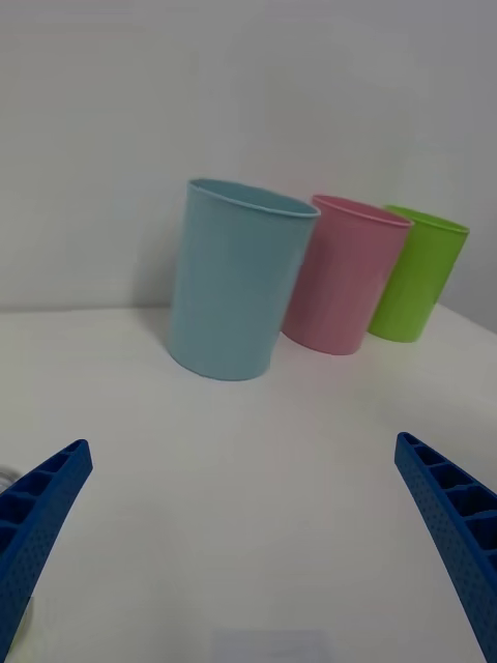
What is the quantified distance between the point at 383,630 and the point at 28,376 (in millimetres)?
409

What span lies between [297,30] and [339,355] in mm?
482

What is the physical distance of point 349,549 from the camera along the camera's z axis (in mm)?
332

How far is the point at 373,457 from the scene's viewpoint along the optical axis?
1.470ft

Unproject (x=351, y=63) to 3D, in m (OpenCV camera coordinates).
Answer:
(0.164, -0.423, 0.632)

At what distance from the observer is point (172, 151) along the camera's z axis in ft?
1.860

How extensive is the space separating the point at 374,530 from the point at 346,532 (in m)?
0.027

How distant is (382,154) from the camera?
0.743m

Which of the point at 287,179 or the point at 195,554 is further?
the point at 287,179

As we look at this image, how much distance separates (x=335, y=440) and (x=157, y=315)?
1.118ft

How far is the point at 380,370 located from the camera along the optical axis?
0.652m

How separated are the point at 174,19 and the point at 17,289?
400 millimetres

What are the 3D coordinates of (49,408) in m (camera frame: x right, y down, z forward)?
(-0.202, 0.076, 0.413)

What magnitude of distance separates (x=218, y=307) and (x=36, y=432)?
0.229m

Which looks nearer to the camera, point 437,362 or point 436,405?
point 436,405

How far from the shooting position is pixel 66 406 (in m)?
0.421

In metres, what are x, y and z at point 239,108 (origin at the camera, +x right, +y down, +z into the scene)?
(-0.010, -0.325, 0.583)

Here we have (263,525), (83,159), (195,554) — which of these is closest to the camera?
(195,554)

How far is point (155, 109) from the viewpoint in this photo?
1.746ft

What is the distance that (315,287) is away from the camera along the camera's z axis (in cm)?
62.9

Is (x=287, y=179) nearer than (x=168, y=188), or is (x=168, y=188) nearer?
(x=168, y=188)

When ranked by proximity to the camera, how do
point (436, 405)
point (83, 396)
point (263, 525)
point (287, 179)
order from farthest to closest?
point (287, 179), point (436, 405), point (83, 396), point (263, 525)

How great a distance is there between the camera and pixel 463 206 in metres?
0.918
